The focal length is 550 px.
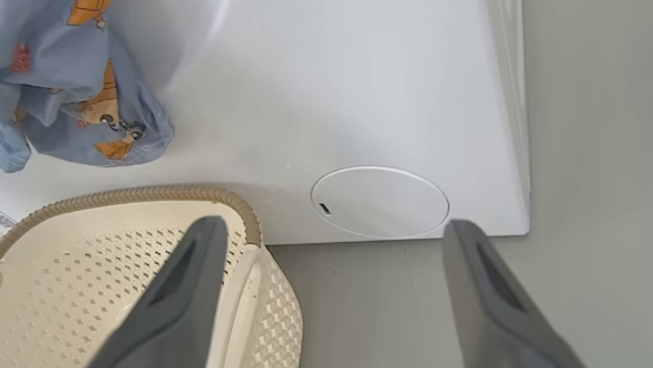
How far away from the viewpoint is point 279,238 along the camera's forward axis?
1.622ft

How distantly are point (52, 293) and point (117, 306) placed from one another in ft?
0.22

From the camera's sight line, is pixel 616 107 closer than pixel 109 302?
Yes

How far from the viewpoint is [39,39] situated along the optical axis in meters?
0.28

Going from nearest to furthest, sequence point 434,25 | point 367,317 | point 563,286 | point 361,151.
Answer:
point 434,25
point 361,151
point 563,286
point 367,317

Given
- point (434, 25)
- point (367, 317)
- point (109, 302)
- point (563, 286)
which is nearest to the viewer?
point (434, 25)

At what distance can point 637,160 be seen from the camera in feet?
1.47

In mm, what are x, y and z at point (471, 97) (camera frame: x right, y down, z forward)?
(83, -49, 305)

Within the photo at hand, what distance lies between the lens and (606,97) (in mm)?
487

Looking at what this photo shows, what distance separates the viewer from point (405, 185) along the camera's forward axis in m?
0.39

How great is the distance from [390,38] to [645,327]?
0.902ft

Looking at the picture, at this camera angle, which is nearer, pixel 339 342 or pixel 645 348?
pixel 645 348

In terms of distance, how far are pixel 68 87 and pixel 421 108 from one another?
0.663ft

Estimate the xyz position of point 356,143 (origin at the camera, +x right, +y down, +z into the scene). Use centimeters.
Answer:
(2.0, -2.8, 35.7)

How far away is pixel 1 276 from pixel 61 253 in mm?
54

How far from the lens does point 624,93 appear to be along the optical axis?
483mm

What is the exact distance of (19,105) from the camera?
316mm

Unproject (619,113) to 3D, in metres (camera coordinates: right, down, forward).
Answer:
(0.258, -0.063, 0.474)

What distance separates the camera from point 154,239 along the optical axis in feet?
1.64

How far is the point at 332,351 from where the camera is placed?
458mm

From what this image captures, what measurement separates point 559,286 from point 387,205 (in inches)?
5.63

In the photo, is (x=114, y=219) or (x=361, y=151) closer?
(x=361, y=151)

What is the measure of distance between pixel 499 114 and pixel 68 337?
0.46 meters
